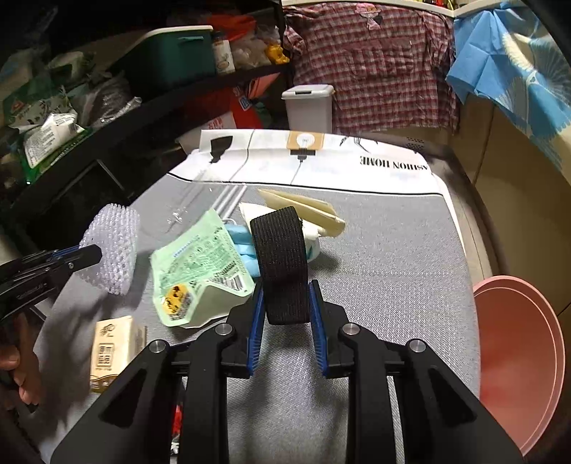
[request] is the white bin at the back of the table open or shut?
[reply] The white bin looks shut, with its lid on.
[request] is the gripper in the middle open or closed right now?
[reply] It looks closed around a black object.
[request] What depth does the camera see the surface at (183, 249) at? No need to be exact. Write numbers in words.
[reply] two hundred fifteen millimetres
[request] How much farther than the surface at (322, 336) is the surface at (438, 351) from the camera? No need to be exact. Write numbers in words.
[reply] thirty-six millimetres
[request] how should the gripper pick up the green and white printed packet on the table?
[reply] pinch an edge gently
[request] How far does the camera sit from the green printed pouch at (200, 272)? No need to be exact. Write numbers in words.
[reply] one hundred seventy-five millimetres
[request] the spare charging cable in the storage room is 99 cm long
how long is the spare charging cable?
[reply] The spare charging cable is 99 cm long.
